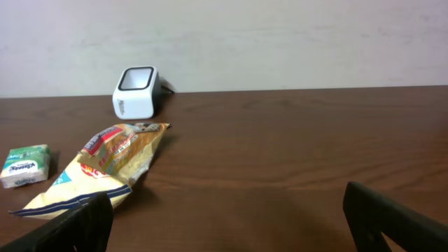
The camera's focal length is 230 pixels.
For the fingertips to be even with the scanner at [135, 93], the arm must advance 399 mm.
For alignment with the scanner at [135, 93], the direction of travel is left.
